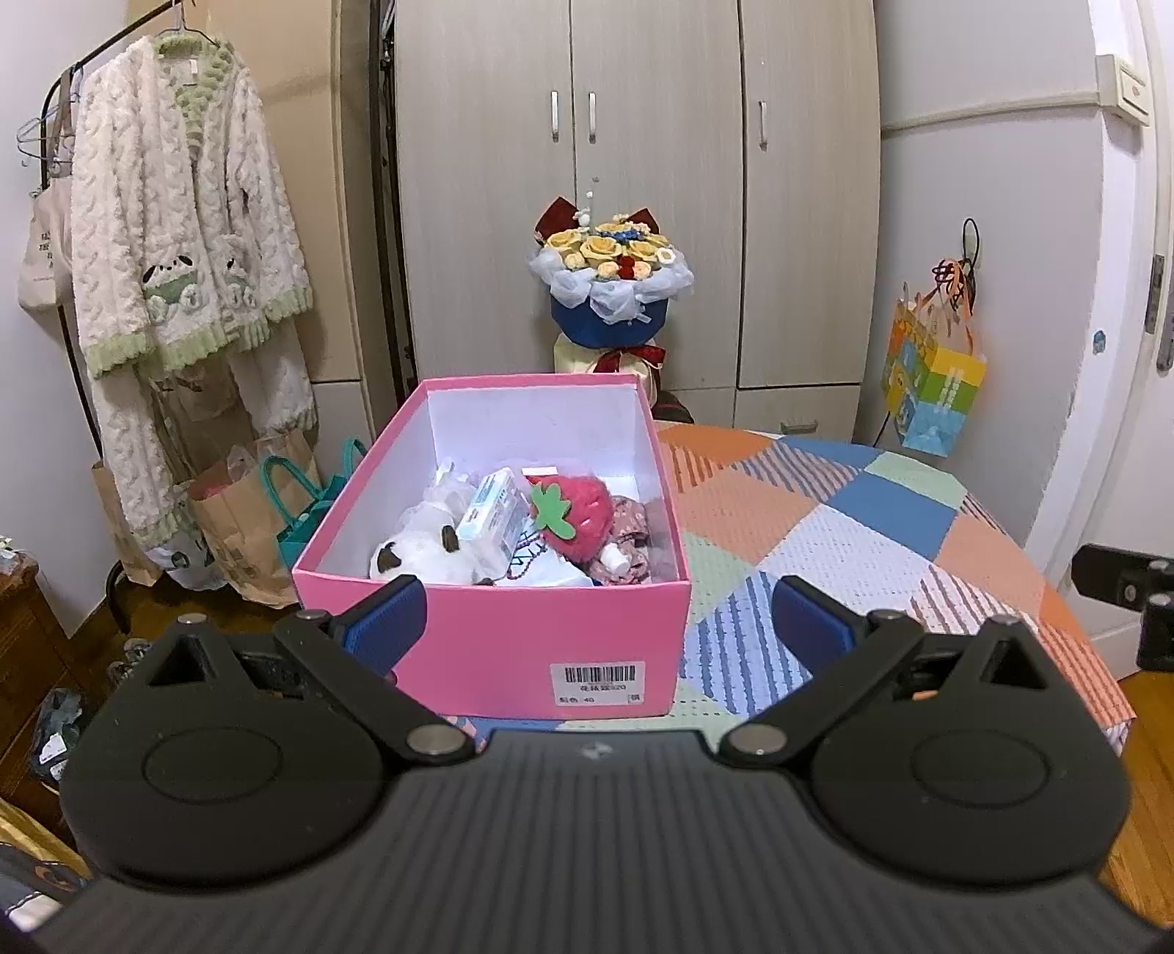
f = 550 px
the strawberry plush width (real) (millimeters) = 55
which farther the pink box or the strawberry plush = strawberry plush
